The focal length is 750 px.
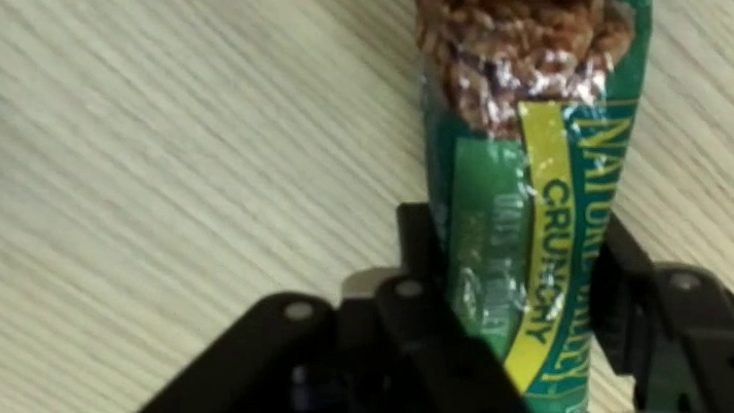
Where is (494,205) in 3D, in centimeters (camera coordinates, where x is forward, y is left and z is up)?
(13.5, -2.3, 0.0)

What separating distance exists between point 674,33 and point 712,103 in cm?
2.1

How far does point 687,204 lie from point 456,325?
103mm

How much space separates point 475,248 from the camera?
139 millimetres

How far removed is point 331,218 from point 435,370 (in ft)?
0.33

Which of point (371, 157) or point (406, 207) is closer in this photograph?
point (406, 207)

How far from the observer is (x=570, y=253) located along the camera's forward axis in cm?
14.0

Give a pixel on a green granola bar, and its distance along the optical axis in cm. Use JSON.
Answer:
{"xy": [535, 153], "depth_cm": 13.0}

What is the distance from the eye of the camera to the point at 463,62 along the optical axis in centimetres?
12.8

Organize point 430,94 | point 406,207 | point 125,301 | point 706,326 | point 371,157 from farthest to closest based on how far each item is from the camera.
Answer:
point 125,301, point 371,157, point 406,207, point 430,94, point 706,326

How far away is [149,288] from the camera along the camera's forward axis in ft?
0.68

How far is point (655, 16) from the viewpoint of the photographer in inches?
6.72

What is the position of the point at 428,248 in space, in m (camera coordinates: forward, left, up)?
(0.146, -0.012, -0.008)

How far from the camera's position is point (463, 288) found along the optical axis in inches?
5.60

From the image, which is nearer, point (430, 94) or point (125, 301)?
point (430, 94)

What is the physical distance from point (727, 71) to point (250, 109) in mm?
113

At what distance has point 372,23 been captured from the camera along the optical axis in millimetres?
171

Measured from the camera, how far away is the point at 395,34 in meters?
0.17
